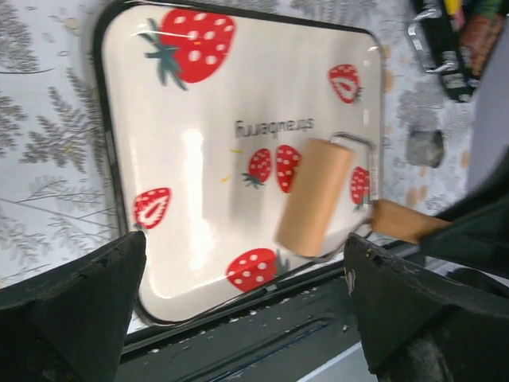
Question: Report the distance the wooden handle at (x=398, y=222) lies ahead of the fingertips along the gripper's heading.
1) 67.7 centimetres 2) 7.8 centimetres 3) 16.0 centimetres 4) 32.9 centimetres
Answer: 2) 7.8 centimetres

Question: How big is the sideways gap from the hand to the small wooden roller at (x=320, y=177), and which way?
1) left by 6.0 centimetres 2) right by 6.0 centimetres
Answer: 2) right by 6.0 centimetres

Question: need to line the fingers up with the tray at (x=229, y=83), which way, left or right?
1) left 2) right
Answer: 1) left

Question: With 29 centimetres more along my pointing direction, would I still be short of the tray?
1) No 2) Yes
Answer: 1) No

Question: need to line the fingers up with the wooden handle at (x=398, y=222), which way, left or right?
1) right 2) left
Answer: 1) right

